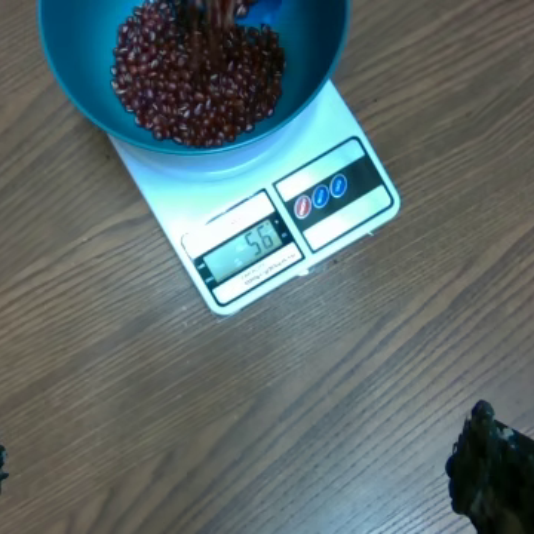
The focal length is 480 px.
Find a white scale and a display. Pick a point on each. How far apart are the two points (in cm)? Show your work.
White scale: at (266, 205), depth ≈ 33.1 cm
Display: at (258, 242), depth ≈ 33.2 cm
Offset across the image ≈ 2.6 cm
Depth offset = 33.2 - 33.1 = 0.1 cm
Straight-line distance = √(offset across the image² + depth offset²) = √(2.6² + 0.1²) = 2.6 cm
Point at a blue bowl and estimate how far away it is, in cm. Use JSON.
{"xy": [80, 22], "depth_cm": 29.2}
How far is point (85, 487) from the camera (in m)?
0.337
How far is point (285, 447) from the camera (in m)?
0.338
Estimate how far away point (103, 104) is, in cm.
29.6
